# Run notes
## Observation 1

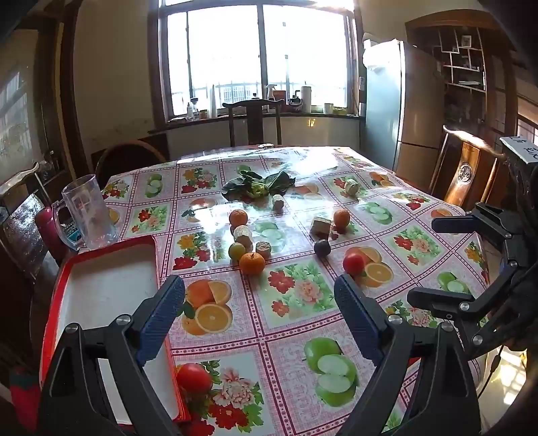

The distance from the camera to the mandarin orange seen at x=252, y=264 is 27.8cm.
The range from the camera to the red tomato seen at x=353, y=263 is 26.5cm.
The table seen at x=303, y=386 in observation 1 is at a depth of 15.4cm.
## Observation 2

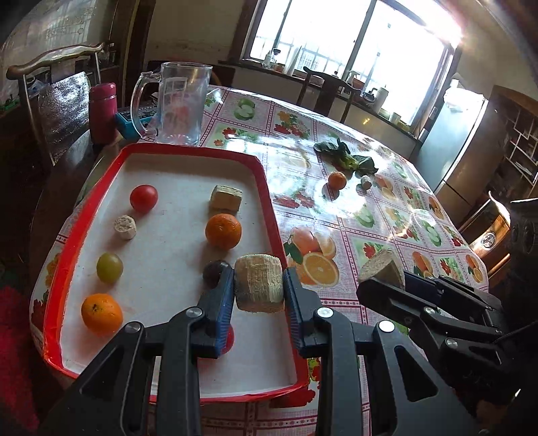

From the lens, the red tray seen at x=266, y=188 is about 26.1cm away.
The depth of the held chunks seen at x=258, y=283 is 10.5cm.
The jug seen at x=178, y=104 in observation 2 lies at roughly 25.4cm from the camera.
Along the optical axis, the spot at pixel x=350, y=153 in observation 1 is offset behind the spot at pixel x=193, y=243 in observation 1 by 32.7cm.
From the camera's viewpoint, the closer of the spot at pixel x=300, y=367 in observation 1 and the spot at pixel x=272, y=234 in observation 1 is the spot at pixel x=300, y=367 in observation 1.
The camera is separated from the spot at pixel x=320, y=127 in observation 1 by 164.3cm.
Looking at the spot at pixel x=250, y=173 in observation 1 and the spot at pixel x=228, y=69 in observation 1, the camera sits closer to the spot at pixel x=250, y=173 in observation 1.
